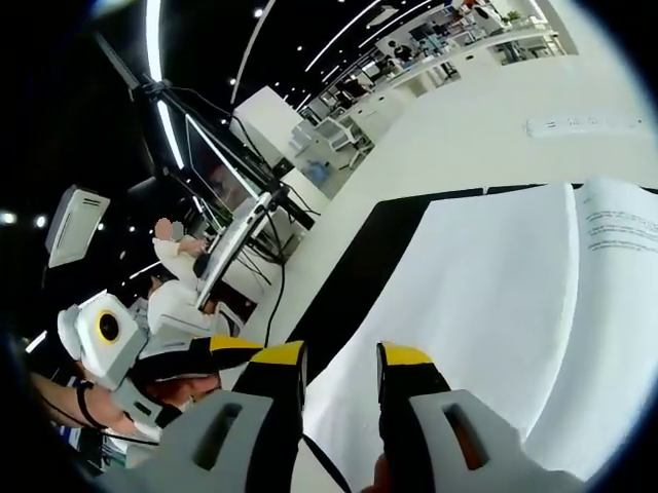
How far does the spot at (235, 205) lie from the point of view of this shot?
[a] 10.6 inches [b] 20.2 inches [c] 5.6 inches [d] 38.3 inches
b
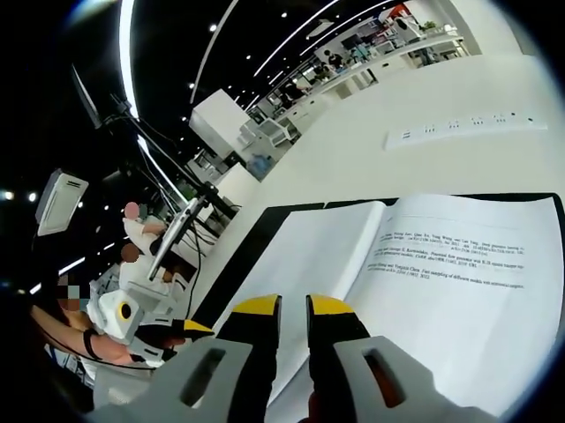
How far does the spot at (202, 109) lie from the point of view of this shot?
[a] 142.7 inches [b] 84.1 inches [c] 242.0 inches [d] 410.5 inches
a
